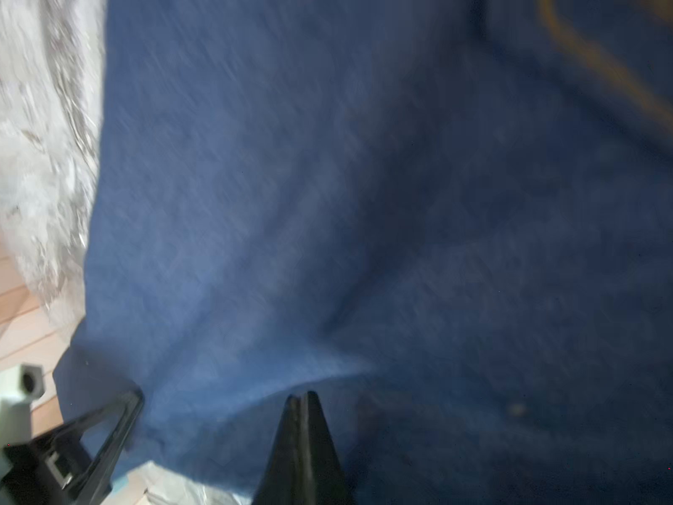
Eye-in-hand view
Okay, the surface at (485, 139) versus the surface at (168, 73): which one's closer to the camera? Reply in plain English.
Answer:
Between the surface at (168, 73) and the surface at (485, 139), the nearer to the camera turns out to be the surface at (485, 139).
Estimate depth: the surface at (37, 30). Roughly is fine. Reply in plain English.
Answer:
Judging by eye, the surface at (37, 30) is 16 cm from the camera.
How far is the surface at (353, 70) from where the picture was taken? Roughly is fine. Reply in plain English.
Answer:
Looking through the camera, the surface at (353, 70) is about 7 cm away.
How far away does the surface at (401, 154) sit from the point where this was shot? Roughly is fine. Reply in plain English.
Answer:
The surface at (401, 154) is at a depth of 8 cm.
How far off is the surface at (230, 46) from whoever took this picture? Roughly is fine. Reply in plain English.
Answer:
Measured from the camera, the surface at (230, 46) is 8 cm away.
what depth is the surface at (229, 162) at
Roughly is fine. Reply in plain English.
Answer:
The camera is separated from the surface at (229, 162) by 9 cm.
